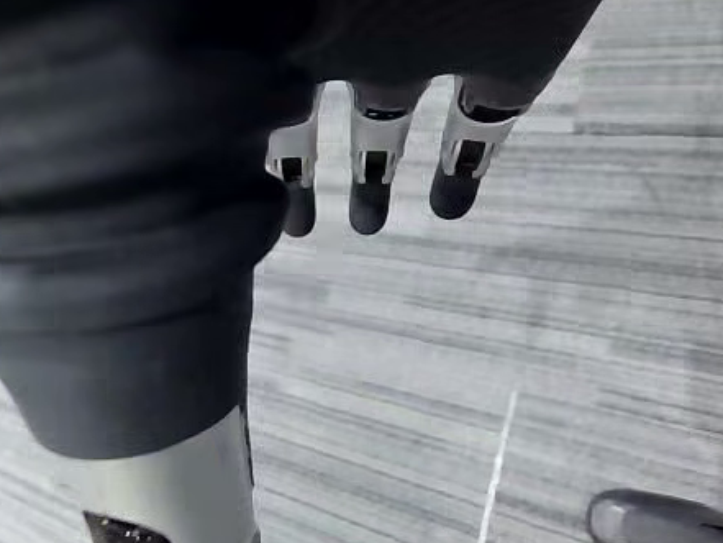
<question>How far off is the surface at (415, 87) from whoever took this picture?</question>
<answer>That's 0.110 metres.</answer>
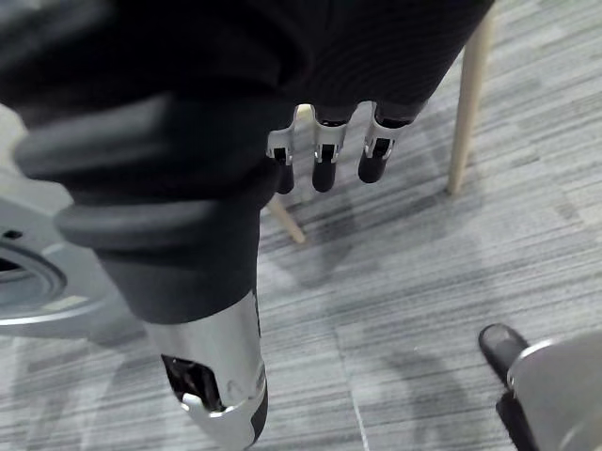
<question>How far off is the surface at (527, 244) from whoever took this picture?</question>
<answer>That's 0.517 metres.</answer>
